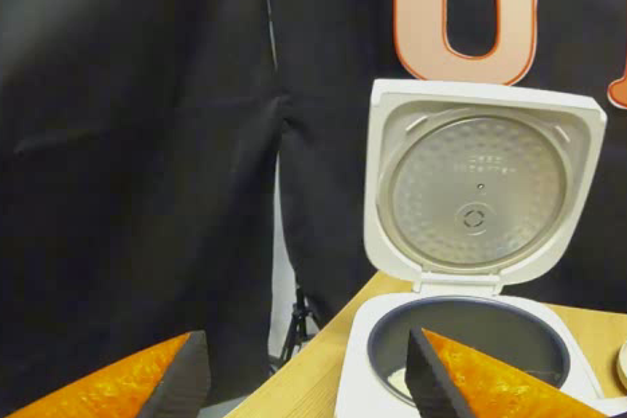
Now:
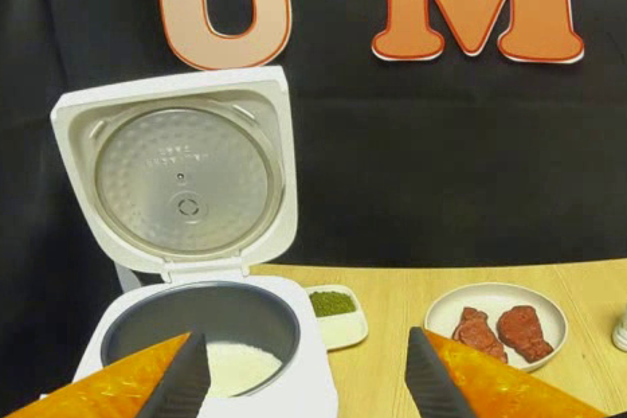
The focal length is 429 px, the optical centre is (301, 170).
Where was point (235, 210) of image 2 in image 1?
[515, 228]
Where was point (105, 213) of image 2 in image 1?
[386, 211]
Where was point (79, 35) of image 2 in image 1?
[296, 26]
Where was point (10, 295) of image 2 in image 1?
[174, 275]
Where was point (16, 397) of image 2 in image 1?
hidden
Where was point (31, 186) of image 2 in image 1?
[224, 169]
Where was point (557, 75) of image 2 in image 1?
out of view
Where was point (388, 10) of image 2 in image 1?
out of view
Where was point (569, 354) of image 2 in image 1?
out of view
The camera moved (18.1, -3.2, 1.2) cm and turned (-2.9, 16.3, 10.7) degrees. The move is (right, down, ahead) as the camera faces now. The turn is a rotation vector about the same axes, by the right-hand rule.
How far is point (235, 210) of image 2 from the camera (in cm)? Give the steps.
Same point in image 1: (515, 228)
Lens distortion: too large to triangulate
Estimated depth ≈ 45.3 cm
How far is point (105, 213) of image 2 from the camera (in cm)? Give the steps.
Same point in image 1: (386, 211)
Lens distortion: too large to triangulate
Estimated depth ≈ 43.3 cm
